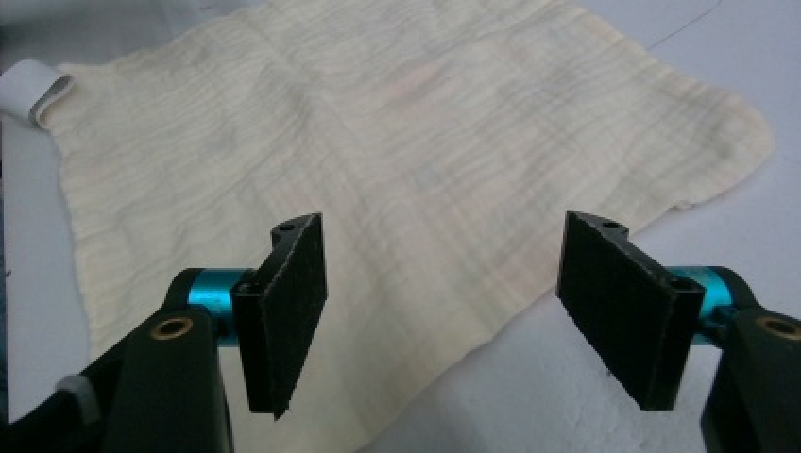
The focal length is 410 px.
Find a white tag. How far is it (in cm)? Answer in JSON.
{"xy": [31, 89], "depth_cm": 23.2}
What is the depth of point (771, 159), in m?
0.168
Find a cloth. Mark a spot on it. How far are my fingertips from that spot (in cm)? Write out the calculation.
Where the fingertips would meet: pixel (432, 257), depth ≈ 11.2 cm
Cloth: pixel (397, 159), depth ≈ 19.0 cm
Forward = object depth - fingertip depth = 19.0 - 11.2 = 7.8 cm
Right of the fingertips ≈ -1.0 cm
Down from the fingertips ≈ -4.0 cm
Distance = √(forward² + right² + down²) = √(7.8² + (-1.0)² + (-4.0)²) = 8.8 cm
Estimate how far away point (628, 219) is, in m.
0.159
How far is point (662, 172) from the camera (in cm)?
17.0
